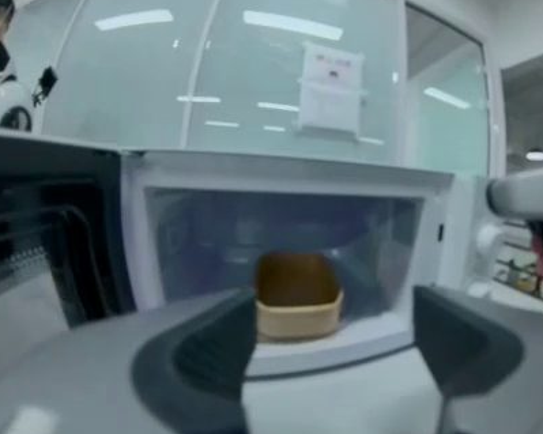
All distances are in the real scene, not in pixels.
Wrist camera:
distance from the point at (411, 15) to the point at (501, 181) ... 68 inches
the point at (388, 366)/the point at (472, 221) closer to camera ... the point at (472, 221)
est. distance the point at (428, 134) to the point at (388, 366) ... 55 inches
